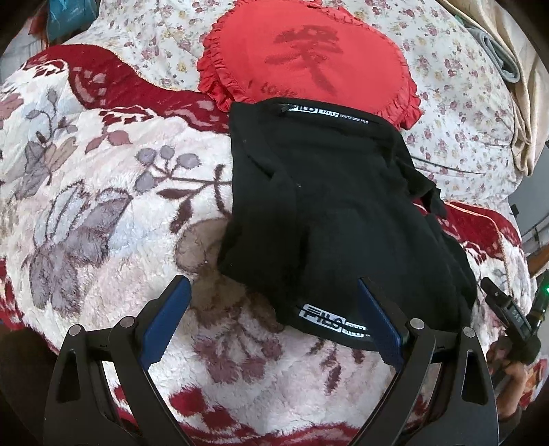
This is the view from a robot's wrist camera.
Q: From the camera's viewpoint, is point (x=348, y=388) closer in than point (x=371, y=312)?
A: nope
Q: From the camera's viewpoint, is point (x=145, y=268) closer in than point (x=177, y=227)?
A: yep
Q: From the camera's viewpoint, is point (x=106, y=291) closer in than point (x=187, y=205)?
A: yep
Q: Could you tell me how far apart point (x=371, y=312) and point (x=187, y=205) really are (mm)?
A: Estimated: 170 millimeters.
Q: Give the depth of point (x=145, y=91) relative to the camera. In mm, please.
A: The depth is 292 millimeters.
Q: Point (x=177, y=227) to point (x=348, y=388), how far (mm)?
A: Roughly 218 millimeters in a straight line.
